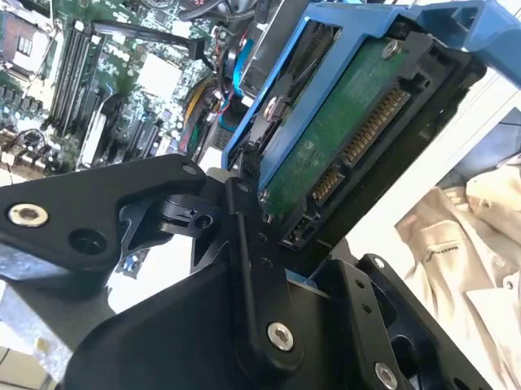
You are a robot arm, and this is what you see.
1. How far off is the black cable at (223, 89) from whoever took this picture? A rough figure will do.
Close to 347 mm.
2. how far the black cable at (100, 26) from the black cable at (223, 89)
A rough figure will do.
Approximately 129 mm.
